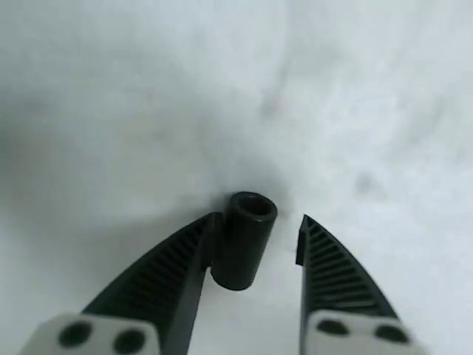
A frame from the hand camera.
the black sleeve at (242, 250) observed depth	5 inches
